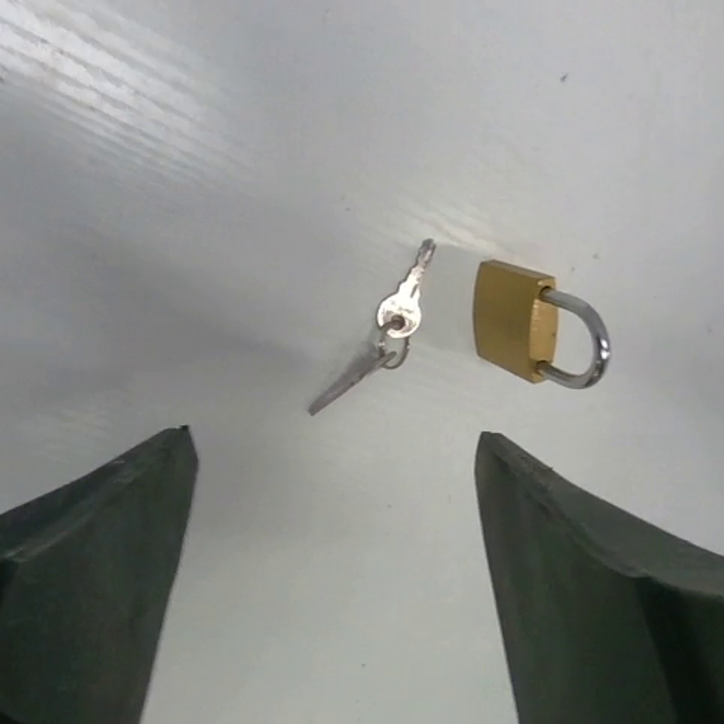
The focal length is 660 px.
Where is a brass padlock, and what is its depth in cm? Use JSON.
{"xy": [519, 300], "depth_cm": 21.6}
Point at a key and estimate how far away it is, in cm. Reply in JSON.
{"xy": [398, 308], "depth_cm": 22.3}
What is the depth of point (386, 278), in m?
0.218
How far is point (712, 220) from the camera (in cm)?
28.4
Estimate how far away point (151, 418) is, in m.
0.196
